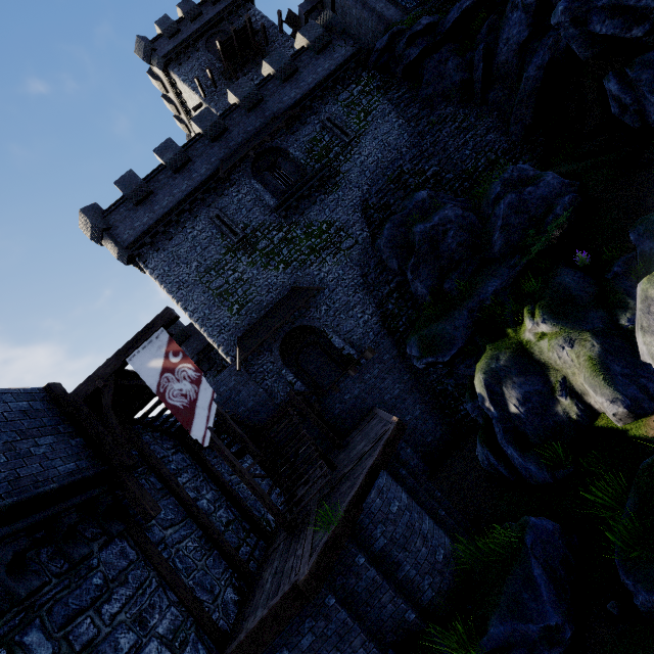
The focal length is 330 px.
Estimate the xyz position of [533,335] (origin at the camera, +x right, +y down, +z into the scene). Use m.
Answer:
(6.61, 0.28, 10.45)

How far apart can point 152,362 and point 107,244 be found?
15.7 metres

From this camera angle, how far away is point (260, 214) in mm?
19625

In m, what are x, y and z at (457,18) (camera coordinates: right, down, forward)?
(7.73, -18.27, 19.39)

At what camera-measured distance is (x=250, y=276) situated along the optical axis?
18.9 meters

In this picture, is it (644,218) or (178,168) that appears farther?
(178,168)

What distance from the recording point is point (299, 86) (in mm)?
20734

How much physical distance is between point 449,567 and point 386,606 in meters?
1.81

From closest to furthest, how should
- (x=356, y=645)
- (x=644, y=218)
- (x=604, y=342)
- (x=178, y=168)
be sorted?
1. (x=356, y=645)
2. (x=604, y=342)
3. (x=644, y=218)
4. (x=178, y=168)

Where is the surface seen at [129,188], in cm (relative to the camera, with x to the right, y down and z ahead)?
(-1156, -809, 1911)

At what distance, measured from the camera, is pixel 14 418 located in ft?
21.1

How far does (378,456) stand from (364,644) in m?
3.82

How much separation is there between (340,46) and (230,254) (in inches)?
613

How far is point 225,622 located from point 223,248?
55.3 ft

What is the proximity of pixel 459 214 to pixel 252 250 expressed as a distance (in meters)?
11.3

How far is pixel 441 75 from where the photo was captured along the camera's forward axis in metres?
20.0

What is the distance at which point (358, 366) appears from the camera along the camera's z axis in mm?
17625

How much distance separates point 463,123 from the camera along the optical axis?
19.8 metres

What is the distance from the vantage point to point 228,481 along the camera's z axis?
490 inches

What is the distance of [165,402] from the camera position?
7422 mm

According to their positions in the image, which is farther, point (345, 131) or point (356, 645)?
point (345, 131)

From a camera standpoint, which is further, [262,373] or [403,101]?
[403,101]

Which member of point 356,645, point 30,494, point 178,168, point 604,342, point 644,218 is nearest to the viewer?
point 30,494
